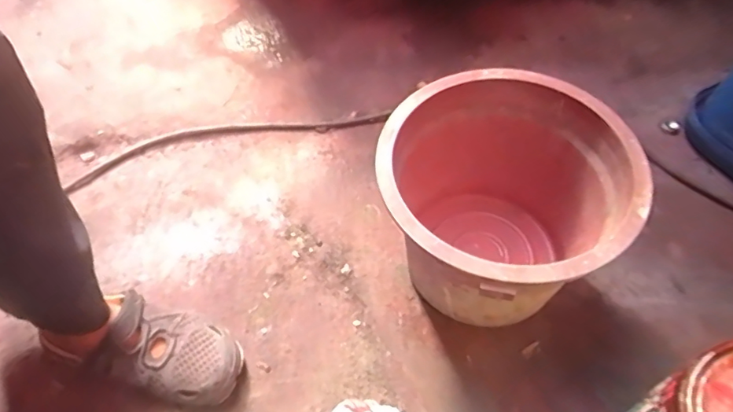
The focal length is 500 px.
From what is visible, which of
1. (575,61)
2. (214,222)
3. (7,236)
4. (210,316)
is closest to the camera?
(7,236)

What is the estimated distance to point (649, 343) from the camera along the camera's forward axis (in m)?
0.641

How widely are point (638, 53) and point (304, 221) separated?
769 millimetres

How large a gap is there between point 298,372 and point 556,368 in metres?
0.323

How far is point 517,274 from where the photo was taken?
0.460 metres

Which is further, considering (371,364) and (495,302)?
(371,364)

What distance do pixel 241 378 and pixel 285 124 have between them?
0.425 meters

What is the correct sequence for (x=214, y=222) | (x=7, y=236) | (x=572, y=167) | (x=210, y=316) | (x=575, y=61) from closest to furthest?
1. (x=7, y=236)
2. (x=572, y=167)
3. (x=210, y=316)
4. (x=214, y=222)
5. (x=575, y=61)

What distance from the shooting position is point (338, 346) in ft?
2.226

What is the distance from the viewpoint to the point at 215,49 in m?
0.995

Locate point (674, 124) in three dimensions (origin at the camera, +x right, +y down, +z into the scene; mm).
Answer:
(516, -136, 844)

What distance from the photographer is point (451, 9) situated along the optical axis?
108.9 centimetres

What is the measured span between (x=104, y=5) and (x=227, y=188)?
0.599 m

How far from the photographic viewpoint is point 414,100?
604 mm

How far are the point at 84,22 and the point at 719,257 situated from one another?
1.232 metres

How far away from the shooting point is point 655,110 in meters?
0.896

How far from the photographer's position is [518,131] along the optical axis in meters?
0.649

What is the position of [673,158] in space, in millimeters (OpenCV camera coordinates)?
(494, -77, 811)

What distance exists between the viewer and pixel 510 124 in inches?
25.50

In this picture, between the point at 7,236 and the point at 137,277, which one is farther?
the point at 137,277

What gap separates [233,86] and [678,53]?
852 mm

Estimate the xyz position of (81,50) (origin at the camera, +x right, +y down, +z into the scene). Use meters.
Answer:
(-0.564, -0.307, 0.996)

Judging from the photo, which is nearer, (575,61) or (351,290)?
(351,290)
